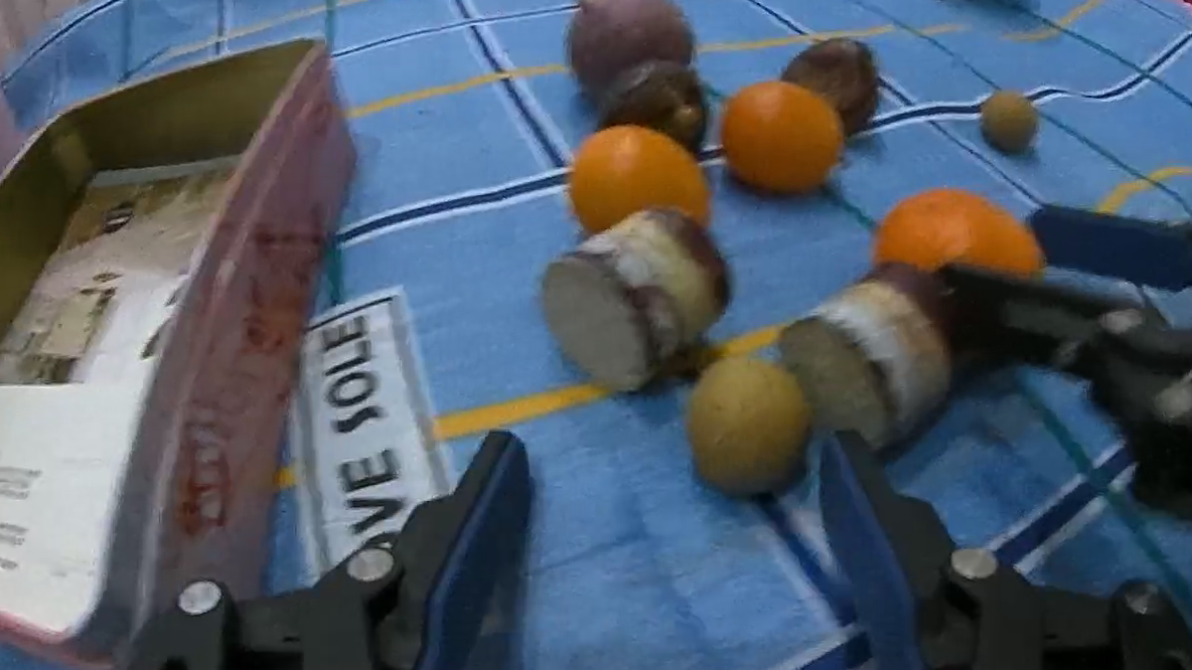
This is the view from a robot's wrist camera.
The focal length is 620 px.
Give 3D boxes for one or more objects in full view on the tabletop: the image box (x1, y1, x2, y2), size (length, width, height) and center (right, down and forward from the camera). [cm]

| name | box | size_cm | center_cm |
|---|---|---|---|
| small brown round fruit | [686, 356, 811, 496] | [2.3, 2.1, 2.2] | [2.9, 2.1, 11.8] |

